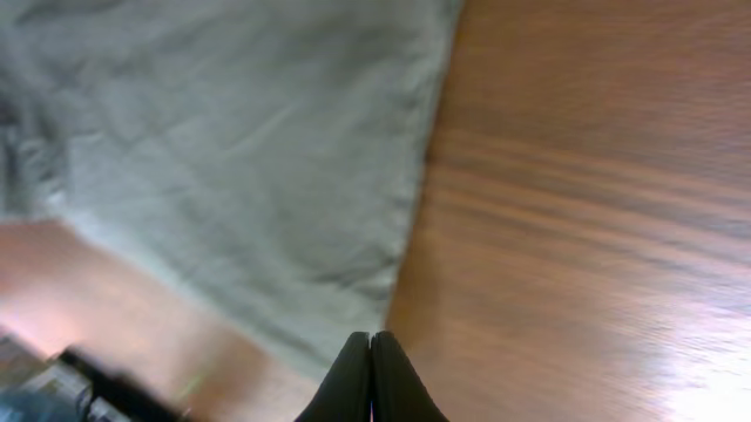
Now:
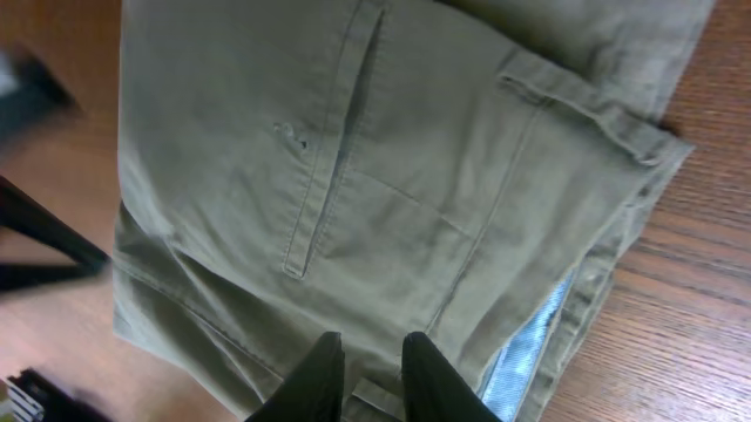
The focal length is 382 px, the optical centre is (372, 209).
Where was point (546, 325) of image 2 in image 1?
moved
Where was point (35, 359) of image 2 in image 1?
[78, 338]
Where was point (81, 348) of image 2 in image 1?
[118, 329]
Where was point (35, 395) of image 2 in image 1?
[81, 370]
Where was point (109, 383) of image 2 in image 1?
[149, 361]
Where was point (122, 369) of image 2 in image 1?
[159, 349]
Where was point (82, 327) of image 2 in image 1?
[117, 310]
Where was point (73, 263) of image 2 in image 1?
moved
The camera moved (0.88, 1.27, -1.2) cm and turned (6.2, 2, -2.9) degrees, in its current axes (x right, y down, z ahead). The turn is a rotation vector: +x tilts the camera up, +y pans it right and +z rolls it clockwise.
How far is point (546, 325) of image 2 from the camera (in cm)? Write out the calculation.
In image 1: it moved, so can't triangulate
Depth by eye ≈ 16.8 cm
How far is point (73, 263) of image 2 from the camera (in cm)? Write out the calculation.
In image 1: it moved, so can't triangulate
Depth by eye ≈ 21.9 cm
